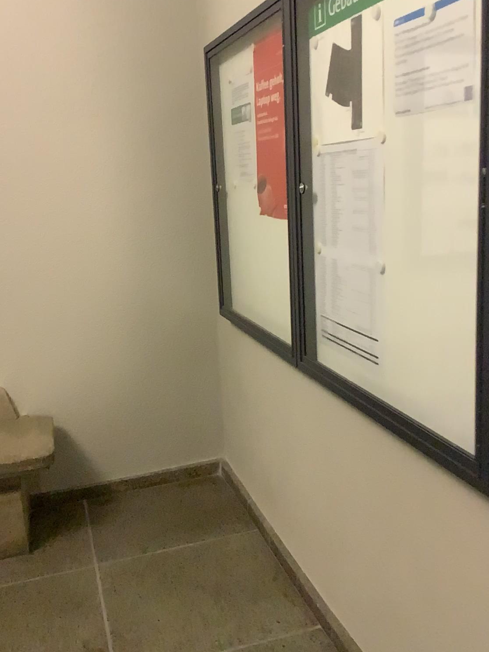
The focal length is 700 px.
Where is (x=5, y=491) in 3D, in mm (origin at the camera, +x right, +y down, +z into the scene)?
(-950, 657, 2793)

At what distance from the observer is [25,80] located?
2.93 meters

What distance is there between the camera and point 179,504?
323cm

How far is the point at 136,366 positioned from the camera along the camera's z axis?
332cm

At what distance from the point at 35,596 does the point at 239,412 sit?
1.11 metres

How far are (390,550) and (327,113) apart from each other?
1.17 metres

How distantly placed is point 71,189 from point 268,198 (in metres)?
1.10

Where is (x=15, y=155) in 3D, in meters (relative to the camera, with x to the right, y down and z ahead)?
(-0.98, -0.73, 2.98)

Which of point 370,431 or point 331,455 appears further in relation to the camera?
point 331,455

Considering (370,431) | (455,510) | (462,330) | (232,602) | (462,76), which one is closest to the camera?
(462,76)

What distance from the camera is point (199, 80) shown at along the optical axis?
10.1 ft

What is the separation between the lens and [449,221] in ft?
4.56

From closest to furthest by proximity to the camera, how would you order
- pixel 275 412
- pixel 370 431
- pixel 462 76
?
pixel 462 76 < pixel 370 431 < pixel 275 412

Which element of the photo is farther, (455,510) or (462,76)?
(455,510)

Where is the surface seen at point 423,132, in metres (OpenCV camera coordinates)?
(0.37, -0.40, 1.45)

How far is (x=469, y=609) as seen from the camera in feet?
4.92

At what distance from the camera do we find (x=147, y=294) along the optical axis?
327 cm

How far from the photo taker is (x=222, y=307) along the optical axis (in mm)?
3169

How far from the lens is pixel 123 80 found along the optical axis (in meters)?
3.05

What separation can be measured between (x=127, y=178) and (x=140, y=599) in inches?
69.4

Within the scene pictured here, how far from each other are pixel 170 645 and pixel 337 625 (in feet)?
1.79

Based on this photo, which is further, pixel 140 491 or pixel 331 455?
pixel 140 491

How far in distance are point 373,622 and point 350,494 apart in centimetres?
35
